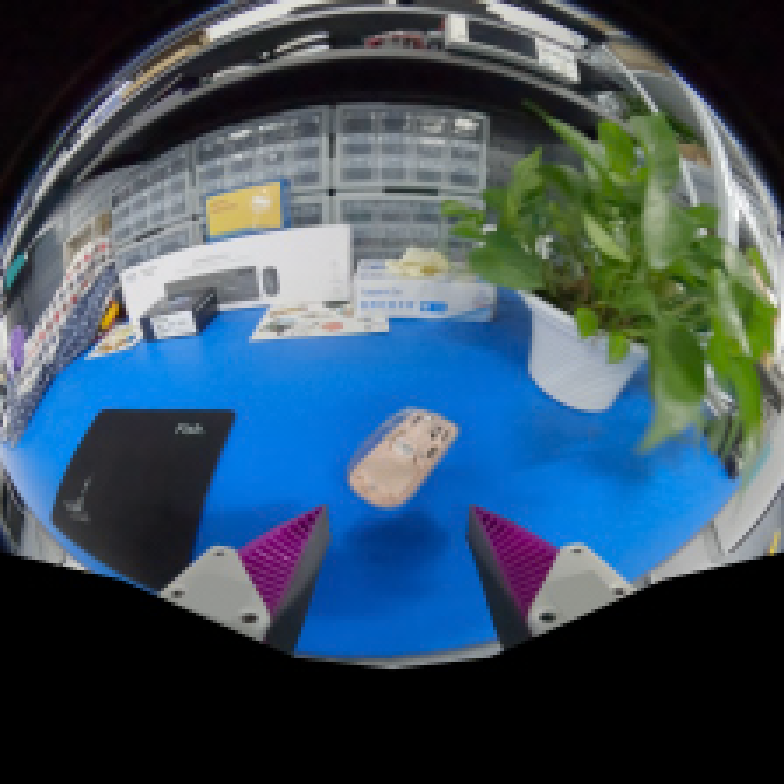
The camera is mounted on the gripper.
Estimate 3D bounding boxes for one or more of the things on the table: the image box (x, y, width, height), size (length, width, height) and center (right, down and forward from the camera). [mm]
1. beige computer mouse: [350, 410, 108, 98]; [103, 62, 18]; [7, 51, 255] mm

